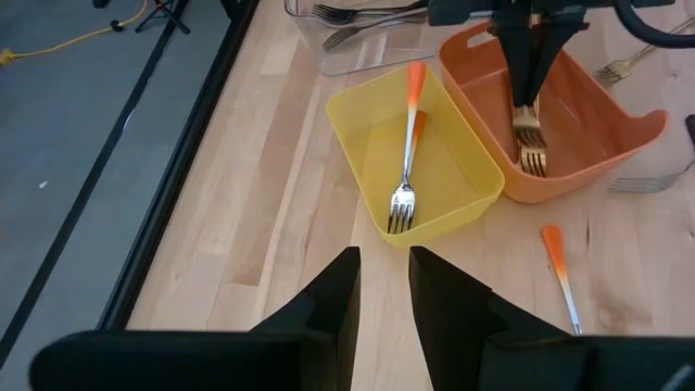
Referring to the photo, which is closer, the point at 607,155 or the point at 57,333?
the point at 607,155

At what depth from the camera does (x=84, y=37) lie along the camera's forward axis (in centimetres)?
222.7

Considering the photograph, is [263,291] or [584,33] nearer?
[263,291]

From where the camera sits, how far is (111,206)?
1.57m

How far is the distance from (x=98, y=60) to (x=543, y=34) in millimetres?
2554

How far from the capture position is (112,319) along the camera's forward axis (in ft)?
1.27

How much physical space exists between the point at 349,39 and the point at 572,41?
0.998 feet

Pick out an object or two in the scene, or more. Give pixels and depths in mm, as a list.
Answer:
- yellow tray [418, 179]: 408 mm
- orange handle [407, 153]: 381 mm

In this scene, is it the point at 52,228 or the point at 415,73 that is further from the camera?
the point at 52,228

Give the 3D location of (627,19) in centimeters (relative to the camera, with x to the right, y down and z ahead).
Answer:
(21.3, -13.9, 26.9)

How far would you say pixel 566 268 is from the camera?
338 millimetres

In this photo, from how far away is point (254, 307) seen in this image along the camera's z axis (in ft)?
1.24

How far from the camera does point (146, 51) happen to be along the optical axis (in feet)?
6.68

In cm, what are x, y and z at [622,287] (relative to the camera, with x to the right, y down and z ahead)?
(25.2, 8.2, 32.3)

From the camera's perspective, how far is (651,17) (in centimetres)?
44.8

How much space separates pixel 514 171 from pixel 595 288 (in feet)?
0.45

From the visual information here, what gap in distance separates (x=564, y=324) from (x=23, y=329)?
1869 millimetres

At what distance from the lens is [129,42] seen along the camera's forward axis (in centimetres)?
210.6
